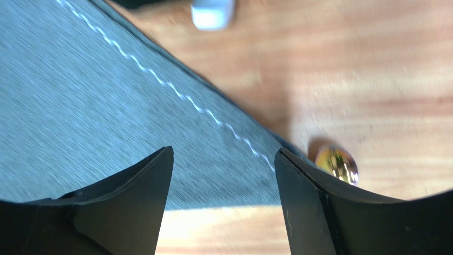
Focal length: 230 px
- sideways alignment to the spoon at <336, 162>: Right by 92 millimetres.
- the spoon at <336, 162> offset from the jaw tips along pointing direction: 13 millimetres.
